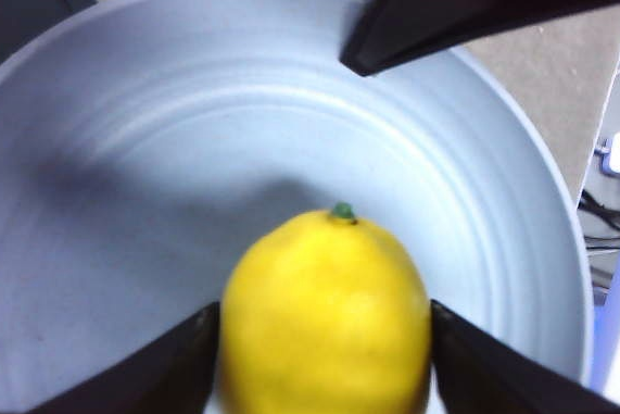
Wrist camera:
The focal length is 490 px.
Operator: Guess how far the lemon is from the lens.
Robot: 4 inches
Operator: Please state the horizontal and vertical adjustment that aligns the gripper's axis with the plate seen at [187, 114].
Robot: 2 inches to the left, 2 inches up
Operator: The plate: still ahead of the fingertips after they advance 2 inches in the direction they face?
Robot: Yes
